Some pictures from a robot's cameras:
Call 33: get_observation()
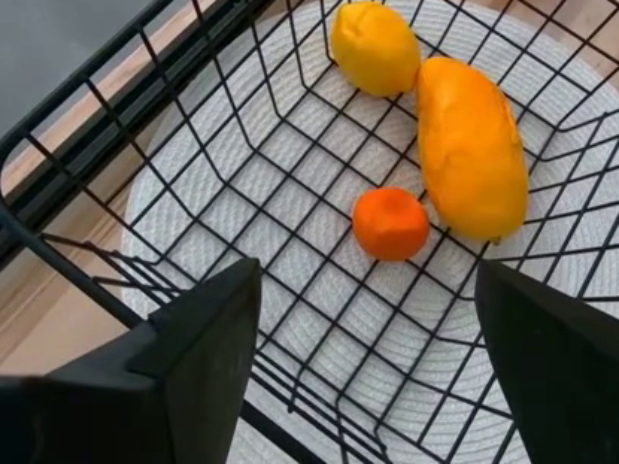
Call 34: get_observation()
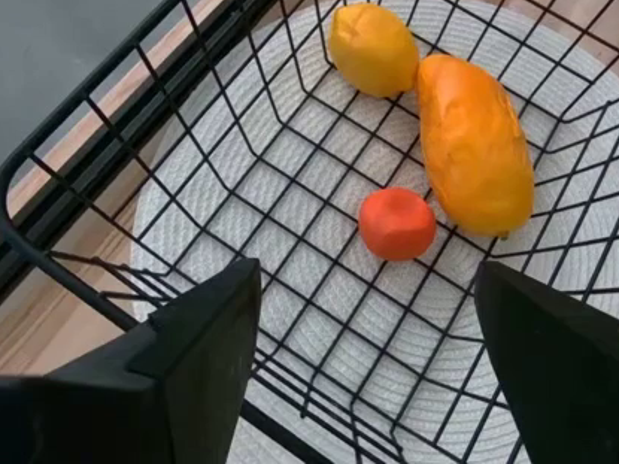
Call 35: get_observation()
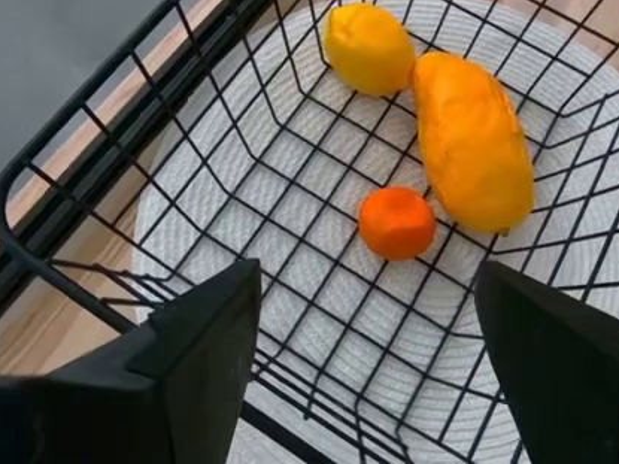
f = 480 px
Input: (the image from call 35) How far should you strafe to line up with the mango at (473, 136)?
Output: Measured left/right from the fingertips, the mango at (473, 136) sits 65 millimetres right.
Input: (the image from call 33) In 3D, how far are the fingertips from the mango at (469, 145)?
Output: The mango at (469, 145) sits 173 millimetres from the gripper's fingertips.
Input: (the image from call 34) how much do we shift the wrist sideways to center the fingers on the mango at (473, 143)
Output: Compared with the fingertips, the mango at (473, 143) sits off to the side by 64 millimetres right.
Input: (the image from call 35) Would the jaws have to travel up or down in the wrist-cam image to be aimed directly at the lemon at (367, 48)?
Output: To point straight at the lemon at (367, 48), the robot's hand shifts in its camera picture up.
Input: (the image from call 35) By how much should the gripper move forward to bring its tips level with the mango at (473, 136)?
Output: Depth-wise, along the approach, the mango at (473, 136) lies in front of the fingers by 162 millimetres.
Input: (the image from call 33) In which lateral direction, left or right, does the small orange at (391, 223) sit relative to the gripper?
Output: Relative to my fingers, the small orange at (391, 223) is on my right.
